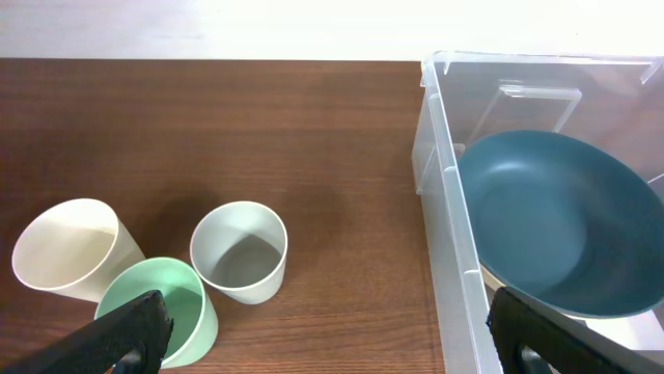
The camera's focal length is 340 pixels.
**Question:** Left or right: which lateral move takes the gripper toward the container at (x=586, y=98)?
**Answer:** Right

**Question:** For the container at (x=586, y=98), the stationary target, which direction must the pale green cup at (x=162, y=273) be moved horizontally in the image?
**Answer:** Right

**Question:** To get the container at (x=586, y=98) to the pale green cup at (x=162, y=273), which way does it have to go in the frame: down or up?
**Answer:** Down

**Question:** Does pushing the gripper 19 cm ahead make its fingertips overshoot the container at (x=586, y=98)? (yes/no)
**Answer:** No

